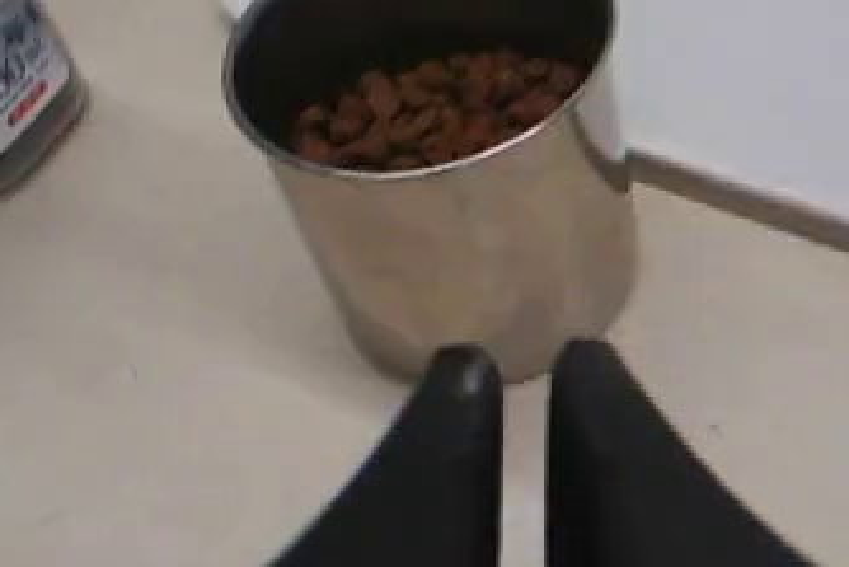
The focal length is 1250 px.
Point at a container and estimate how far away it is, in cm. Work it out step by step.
Pixel: (496, 250)
Endpoints: (301, 231), (608, 67)
Size in pixels = √((608 - 301)² + (231 - 67)²) = 348 px
Actual size ≈ 7.0 cm
Distance = focal length · actual size / size in pixels = 1250 · 7.0 / 348 = 25.1 cm
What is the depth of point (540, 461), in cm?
26.7
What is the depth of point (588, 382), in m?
0.106
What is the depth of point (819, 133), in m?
0.319
